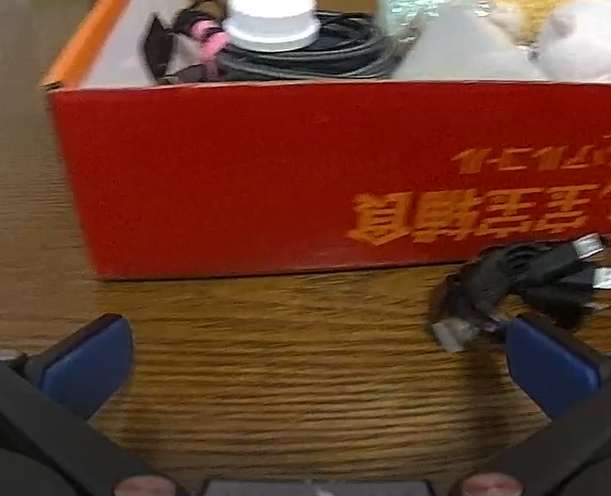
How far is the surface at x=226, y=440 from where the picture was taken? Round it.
About 16 centimetres.
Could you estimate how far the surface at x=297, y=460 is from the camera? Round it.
About 15 centimetres.
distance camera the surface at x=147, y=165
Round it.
About 17 centimetres.
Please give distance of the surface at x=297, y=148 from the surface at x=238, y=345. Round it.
About 6 centimetres.
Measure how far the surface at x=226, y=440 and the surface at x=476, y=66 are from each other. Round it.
About 14 centimetres.
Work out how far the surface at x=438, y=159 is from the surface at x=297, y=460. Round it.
About 10 centimetres.
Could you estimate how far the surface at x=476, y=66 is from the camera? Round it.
About 19 centimetres.
